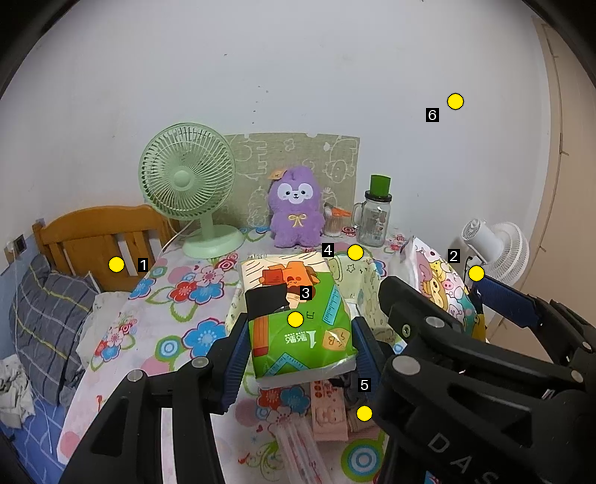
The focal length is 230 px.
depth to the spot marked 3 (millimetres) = 107
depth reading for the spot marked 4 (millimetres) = 568
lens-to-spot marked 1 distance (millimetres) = 689
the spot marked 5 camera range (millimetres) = 225
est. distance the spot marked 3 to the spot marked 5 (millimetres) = 213
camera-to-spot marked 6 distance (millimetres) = 489
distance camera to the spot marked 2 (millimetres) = 641
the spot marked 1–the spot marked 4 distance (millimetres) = 875
